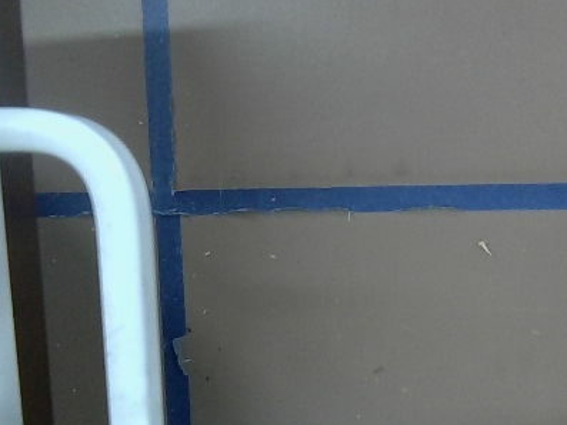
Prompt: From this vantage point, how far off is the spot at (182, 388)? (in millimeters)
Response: approximately 267 mm

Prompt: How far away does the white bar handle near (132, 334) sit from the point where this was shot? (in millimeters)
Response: approximately 120 mm

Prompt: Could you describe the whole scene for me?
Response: A dull grey-brown surface is crossed by two strips of blue tape, one running up and down and one running side to side. A bent white bar stands out on the left, next to a dark strip along the edge. Small bits of debris are scattered over the surface.

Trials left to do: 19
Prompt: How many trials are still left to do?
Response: 19 trials

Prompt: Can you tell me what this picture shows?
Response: It shows a flat grey-brown surface marked with crossing strips of blue tape, with a curved white bar at the left.

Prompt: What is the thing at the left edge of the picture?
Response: It's a smooth white bar with a rounded bend.

